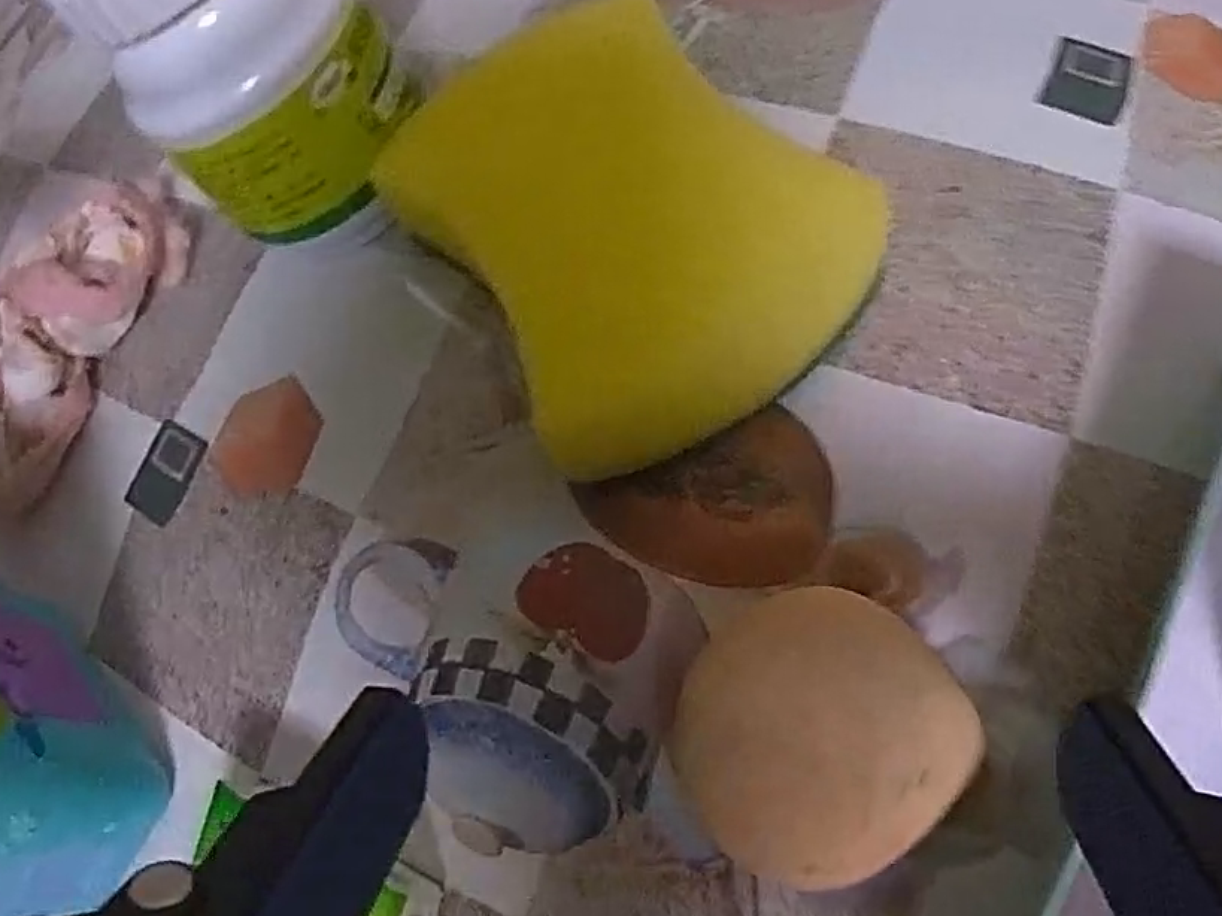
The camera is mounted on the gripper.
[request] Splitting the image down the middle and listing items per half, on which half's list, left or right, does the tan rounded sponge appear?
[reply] Right.
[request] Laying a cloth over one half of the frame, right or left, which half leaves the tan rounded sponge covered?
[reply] Right.
